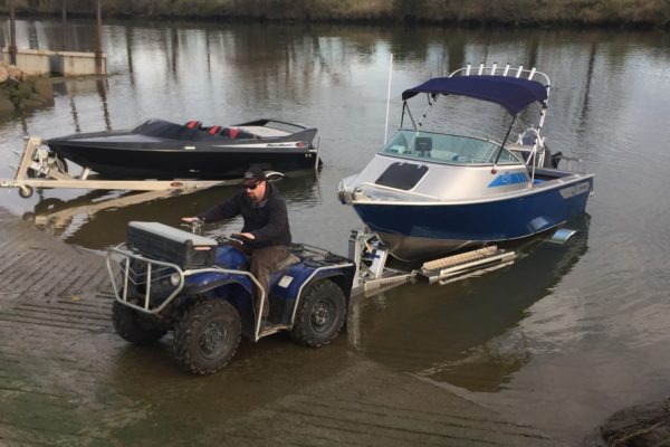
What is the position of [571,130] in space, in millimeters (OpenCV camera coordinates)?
(6836, -2699, 18891)

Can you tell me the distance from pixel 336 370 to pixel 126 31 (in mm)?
51283

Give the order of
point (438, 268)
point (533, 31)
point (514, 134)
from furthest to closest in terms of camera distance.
point (533, 31) → point (514, 134) → point (438, 268)

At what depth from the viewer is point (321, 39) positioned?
4566cm

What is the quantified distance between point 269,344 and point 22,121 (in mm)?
16616

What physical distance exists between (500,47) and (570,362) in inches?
1358

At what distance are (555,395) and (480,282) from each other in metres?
3.17

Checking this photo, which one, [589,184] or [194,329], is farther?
[589,184]

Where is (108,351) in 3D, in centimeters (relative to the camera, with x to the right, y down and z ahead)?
(-215, 121, 619)

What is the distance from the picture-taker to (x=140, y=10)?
64.8 meters

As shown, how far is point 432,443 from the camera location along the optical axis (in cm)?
500

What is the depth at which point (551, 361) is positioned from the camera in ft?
22.8

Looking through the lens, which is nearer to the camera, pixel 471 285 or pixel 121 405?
pixel 121 405

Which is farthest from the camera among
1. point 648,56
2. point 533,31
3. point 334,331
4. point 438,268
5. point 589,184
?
point 533,31

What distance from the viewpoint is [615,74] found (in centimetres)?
2778

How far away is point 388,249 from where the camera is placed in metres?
9.42

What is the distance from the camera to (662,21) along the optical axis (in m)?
44.1

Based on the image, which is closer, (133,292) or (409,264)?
(133,292)

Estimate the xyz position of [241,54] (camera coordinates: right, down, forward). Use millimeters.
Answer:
(-5492, -9964, 38438)

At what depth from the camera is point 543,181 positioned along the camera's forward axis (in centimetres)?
1127

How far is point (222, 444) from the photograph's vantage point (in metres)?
4.81

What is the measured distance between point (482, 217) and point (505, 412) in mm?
4281

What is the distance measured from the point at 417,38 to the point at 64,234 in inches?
1465
